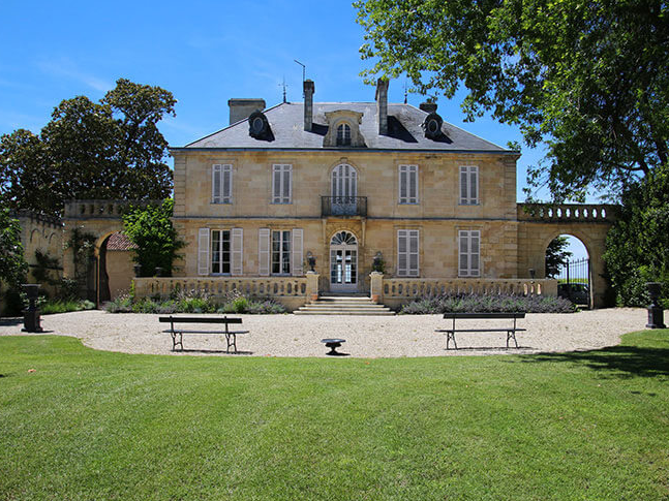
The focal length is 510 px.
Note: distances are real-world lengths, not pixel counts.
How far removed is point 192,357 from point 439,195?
1564 cm

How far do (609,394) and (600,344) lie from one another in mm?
4969

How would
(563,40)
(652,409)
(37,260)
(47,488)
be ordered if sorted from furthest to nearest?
(37,260) → (563,40) → (652,409) → (47,488)

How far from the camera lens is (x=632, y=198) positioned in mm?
19799

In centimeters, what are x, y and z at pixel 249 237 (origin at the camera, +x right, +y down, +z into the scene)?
(-360, -57, 2197)

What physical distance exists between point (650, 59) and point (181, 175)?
18.5m

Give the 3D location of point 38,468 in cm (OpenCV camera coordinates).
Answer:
(-237, 175, 419)

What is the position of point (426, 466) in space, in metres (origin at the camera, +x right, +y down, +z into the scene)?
(0.75, 1.76, 4.17)

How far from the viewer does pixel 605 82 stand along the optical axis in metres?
8.06

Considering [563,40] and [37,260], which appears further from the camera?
[37,260]

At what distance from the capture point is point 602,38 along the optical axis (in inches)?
313

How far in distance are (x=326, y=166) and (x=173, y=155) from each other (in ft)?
21.6

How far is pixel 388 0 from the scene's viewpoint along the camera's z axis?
33.4 feet

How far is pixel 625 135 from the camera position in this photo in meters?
8.86

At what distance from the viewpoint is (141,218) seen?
70.3 ft

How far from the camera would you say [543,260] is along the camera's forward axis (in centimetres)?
2266

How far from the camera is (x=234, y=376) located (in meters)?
6.64

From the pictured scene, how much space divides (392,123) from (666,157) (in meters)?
11.2

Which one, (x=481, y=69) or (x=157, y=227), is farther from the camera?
(x=157, y=227)

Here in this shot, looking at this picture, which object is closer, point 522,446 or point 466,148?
point 522,446

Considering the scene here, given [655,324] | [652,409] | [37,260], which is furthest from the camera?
[37,260]

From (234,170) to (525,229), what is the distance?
42.6 ft

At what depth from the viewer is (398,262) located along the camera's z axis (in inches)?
858
